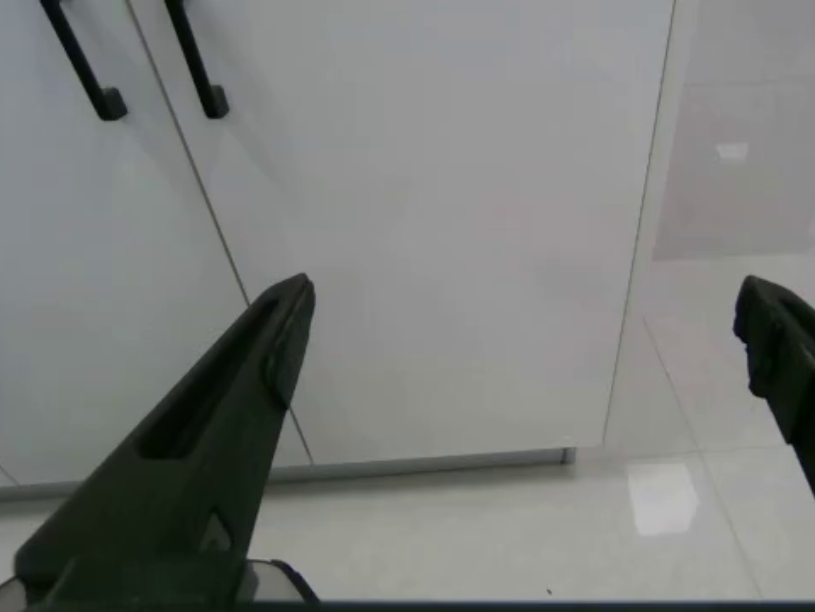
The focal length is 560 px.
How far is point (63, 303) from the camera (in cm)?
53.8
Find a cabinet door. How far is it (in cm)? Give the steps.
Pixel: (442, 203)
Endpoints: (223, 231), (634, 231)
Apparent size = 634 - 223 = 411 px
Real size ≈ 37.1 cm
Distance from the camera = focal length * real size / apparent size = 560 * 37.1 / 411 = 50.5 cm
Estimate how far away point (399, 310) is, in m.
0.564
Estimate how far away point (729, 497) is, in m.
0.761
